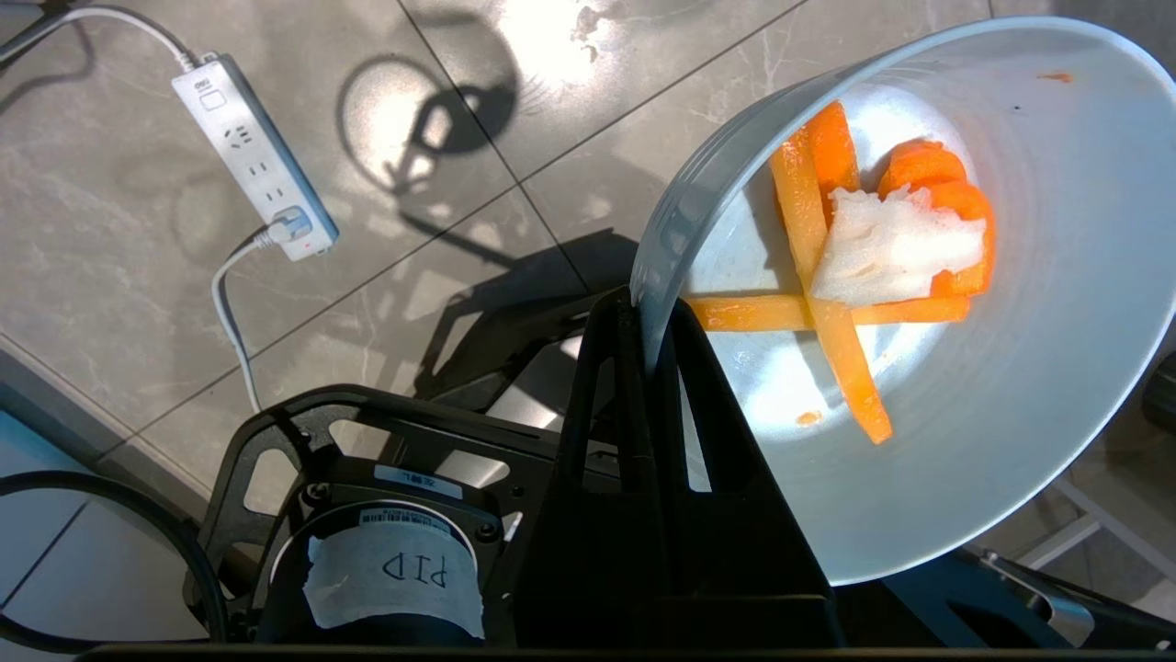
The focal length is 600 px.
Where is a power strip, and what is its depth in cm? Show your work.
Location: (218, 97)
Endpoints: (232, 175), (283, 141)
Size in the image = sqrt((283 - 232)^2 + (175 - 141)^2) = 61 px
Real size ≈ 6.3 cm
Distance from the camera = focal length * real size / size in the image = 600 * 6.3 / 61 = 62.0 cm
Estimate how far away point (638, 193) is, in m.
0.754
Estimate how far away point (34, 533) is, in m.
0.631
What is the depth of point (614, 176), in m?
0.738
